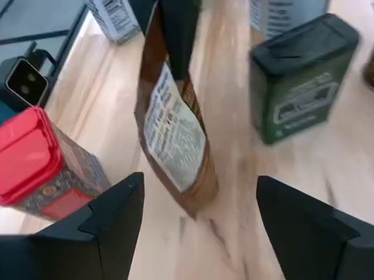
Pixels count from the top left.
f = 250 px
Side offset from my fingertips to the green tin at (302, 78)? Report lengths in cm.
Right: 6.2 cm.

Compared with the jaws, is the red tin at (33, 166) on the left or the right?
Left.

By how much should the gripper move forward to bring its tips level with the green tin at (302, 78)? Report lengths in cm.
5.7 cm.

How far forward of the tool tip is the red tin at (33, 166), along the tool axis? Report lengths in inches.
1.6 in.

